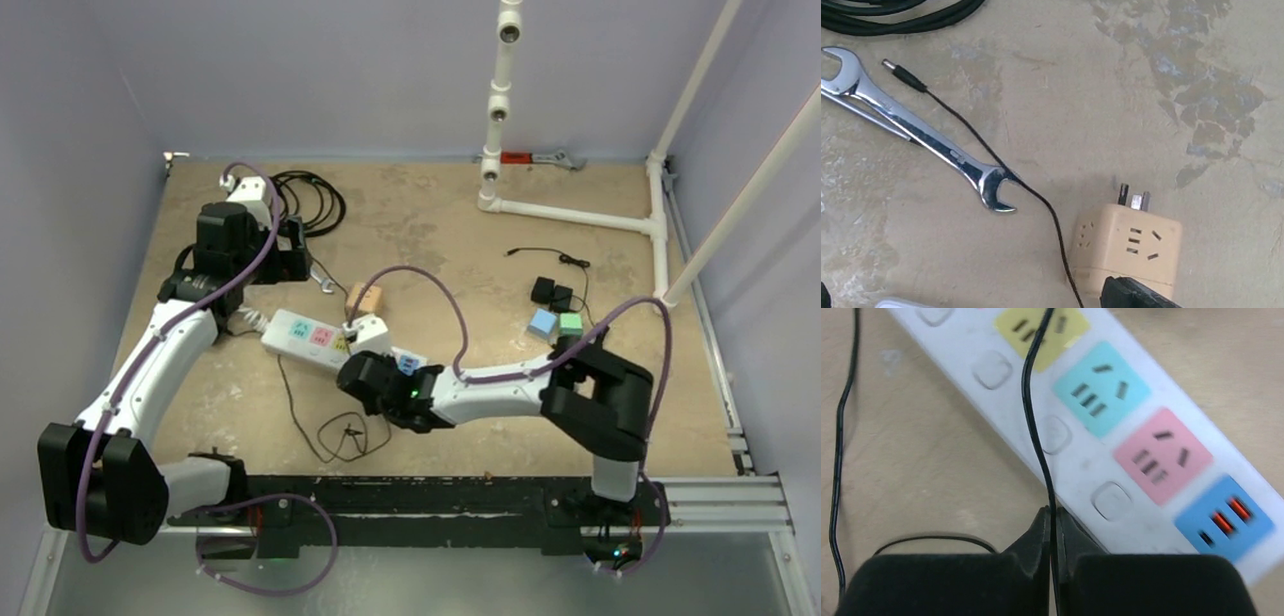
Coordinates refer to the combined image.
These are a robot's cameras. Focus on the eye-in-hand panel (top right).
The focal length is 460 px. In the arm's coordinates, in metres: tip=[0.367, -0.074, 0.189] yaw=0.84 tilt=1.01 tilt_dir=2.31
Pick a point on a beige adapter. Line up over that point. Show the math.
Beige adapter: pixel (1131, 243)
Spot straight below the gripper: (942, 284)
Gap right in the image ≈ 0.113 m
Gap up in the image ≈ 0.026 m
Image right, in the arm's axes = (cos(yaw), sin(yaw)) = (cos(0.84), sin(0.84)) = (0.667, 0.745)
Image up, in the arm's axes = (-sin(yaw), cos(yaw)) = (-0.745, 0.667)
Move = gap right · image right + gap up · image up = 0.113 · (0.667, 0.745) + 0.026 · (-0.745, 0.667) = (0.056, 0.102) m
Target = tip + move = (0.367, -0.074) + (0.056, 0.102) = (0.423, 0.028) m
Distance to move = √(0.056² + 0.102²) = 0.116 m
Lined up to begin with (within 0.02 m)? 0.116 ≥ 0.02, so no
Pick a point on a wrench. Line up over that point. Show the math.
Wrench: pixel (912, 126)
Spot straight below the gripper: (942, 284)
Gap right in the image ≈ -0.025 m
Gap up in the image ≈ 0.108 m
Image right, in the arm's axes = (cos(yaw), sin(yaw)) = (cos(0.84), sin(0.84)) = (0.667, 0.745)
Image up, in the arm's axes = (-sin(yaw), cos(yaw)) = (-0.745, 0.667)
Move = gap right · image right + gap up · image up = -0.025 · (0.667, 0.745) + 0.108 · (-0.745, 0.667) = (-0.097, 0.053) m
Target = tip + move = (0.367, -0.074) + (-0.097, 0.053) = (0.270, -0.021) m
Distance to move = √((-0.097)² + 0.053²) = 0.111 m
Lined up to begin with (within 0.02 m)? 0.111 ≥ 0.02, so no
